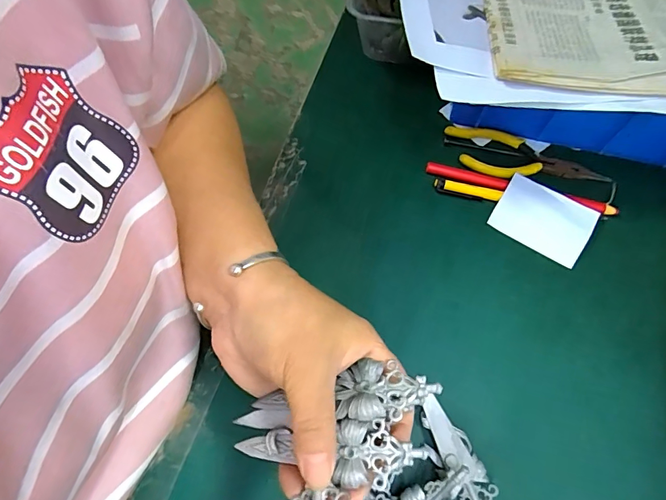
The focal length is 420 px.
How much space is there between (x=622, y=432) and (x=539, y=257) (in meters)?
0.133

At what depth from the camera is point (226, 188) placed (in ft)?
0.820

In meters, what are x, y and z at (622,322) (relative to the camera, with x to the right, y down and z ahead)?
(0.220, 0.055, 0.319)

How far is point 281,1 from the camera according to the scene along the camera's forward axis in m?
1.679

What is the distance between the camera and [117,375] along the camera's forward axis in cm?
22.7

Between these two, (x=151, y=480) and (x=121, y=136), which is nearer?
(x=121, y=136)

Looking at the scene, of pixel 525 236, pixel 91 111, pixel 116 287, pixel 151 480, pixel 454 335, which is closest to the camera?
pixel 91 111

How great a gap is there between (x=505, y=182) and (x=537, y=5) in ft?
0.431

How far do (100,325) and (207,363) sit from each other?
10.2cm

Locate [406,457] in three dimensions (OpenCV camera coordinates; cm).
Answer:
(3.5, 9.9, 20.1)

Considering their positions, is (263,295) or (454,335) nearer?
(263,295)

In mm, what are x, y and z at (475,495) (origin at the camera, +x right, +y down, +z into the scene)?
(88, 152, 260)

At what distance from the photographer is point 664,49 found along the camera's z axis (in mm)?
288

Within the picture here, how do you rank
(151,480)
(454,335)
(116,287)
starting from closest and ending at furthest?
(116,287) < (151,480) < (454,335)

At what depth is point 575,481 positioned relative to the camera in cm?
27.5

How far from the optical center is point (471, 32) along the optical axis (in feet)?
0.994

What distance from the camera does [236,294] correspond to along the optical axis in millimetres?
212

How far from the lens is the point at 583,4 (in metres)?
0.318

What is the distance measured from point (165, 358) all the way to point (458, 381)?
20.0cm

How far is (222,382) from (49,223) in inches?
6.57

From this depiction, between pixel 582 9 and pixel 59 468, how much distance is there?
44.4 cm

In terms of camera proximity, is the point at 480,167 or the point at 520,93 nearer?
the point at 520,93

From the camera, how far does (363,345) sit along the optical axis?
0.220 metres
